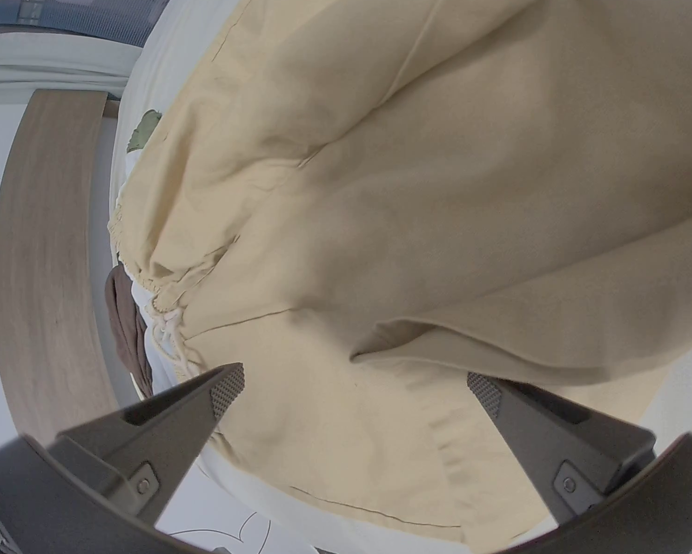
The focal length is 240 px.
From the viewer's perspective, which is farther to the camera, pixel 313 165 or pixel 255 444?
pixel 255 444

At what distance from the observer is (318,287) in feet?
0.369

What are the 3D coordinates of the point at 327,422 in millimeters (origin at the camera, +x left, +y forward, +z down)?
(11, 133, 87)

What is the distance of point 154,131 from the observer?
203 millimetres

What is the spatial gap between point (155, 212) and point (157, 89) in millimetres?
336

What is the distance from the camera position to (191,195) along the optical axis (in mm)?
152

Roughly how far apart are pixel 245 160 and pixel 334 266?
72 millimetres

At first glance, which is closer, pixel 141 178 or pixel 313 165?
pixel 313 165

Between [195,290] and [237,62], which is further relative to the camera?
[195,290]

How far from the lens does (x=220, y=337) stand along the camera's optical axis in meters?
0.168

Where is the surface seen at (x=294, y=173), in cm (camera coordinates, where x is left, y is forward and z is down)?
(2.5, 10.9, -5.0)

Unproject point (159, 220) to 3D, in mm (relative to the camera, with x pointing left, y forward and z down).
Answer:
(152, 163, -42)

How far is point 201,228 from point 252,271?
0.217ft

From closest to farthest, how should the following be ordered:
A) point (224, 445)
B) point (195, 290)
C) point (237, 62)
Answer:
point (237, 62) → point (195, 290) → point (224, 445)

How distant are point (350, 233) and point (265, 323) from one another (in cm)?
8.2

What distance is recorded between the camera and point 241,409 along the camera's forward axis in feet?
0.602

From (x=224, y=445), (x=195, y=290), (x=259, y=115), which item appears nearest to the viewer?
(x=259, y=115)

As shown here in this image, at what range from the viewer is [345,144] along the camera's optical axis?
91 mm

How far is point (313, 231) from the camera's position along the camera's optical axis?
4.05 inches

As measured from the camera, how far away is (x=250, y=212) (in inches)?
5.30

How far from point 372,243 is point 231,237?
0.101m

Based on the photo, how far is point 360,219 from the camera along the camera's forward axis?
0.094m

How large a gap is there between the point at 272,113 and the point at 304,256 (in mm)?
62
